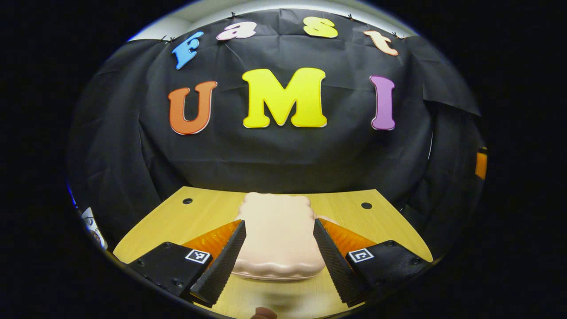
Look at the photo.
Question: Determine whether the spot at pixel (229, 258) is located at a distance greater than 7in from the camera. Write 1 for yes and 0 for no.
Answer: 0

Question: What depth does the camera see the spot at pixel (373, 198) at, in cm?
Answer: About 52.0cm

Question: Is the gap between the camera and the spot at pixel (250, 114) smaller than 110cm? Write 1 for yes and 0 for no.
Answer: 1

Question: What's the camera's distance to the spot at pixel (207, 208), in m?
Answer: About 0.484m

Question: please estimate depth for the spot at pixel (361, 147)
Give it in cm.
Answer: About 53.6cm

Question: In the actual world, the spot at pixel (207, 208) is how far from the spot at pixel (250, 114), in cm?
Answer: About 45.5cm

